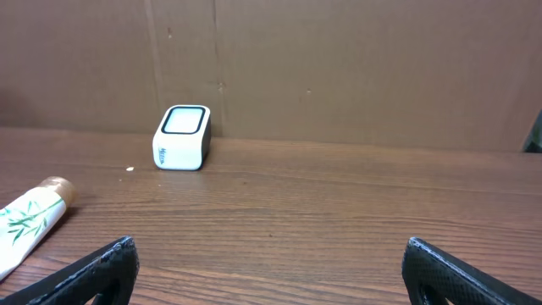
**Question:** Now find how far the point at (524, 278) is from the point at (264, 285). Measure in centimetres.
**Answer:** 28.8 cm

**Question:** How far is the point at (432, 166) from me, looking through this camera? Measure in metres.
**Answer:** 0.535 m

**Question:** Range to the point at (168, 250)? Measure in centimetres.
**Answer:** 33.2 cm

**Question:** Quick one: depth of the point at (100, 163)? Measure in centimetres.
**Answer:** 53.2 cm

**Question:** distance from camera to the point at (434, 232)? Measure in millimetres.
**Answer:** 365 mm

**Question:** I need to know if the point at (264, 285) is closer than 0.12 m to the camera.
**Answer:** no

